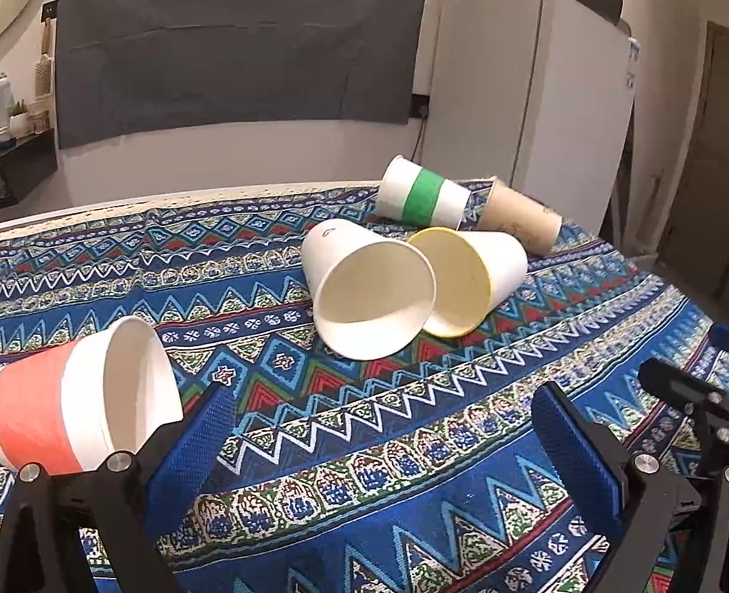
**How far does the spot at pixel <111, 280> lie from the point of view of this shot?**
0.261 metres.

**Hey, which is nearer the camera, the spot at pixel <127, 50> or the spot at pixel <654, 270>?**
The spot at pixel <127, 50>.

**Give me the range from the camera to the spot at pixel <292, 592>.**
0.107 metres.

**From this vantage point, how far off is the spot at pixel <662, 218>?**
2.130 metres.

**between the spot at pixel <316, 359> and the spot at pixel <468, 110> which is further from camera**
The spot at pixel <468, 110>.

